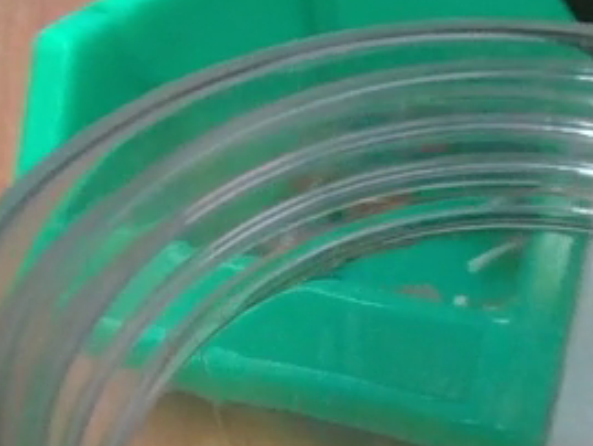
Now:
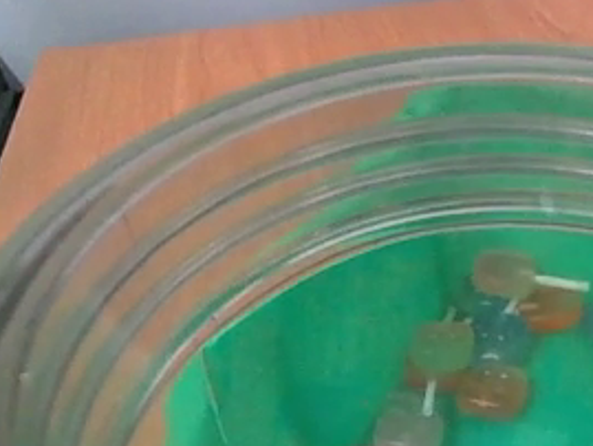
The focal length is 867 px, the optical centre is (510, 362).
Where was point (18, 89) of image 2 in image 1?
out of view
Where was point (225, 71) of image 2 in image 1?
out of view
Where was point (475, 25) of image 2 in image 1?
out of view
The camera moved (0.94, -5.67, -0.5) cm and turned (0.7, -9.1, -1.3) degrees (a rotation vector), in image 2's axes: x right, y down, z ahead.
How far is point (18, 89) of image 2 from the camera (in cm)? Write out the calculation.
Same point in image 1: out of view, so can't triangulate
Estimated depth ≈ 57.8 cm
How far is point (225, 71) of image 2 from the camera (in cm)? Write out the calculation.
Same point in image 1: out of view, so can't triangulate
Estimated depth ≈ 50.2 cm
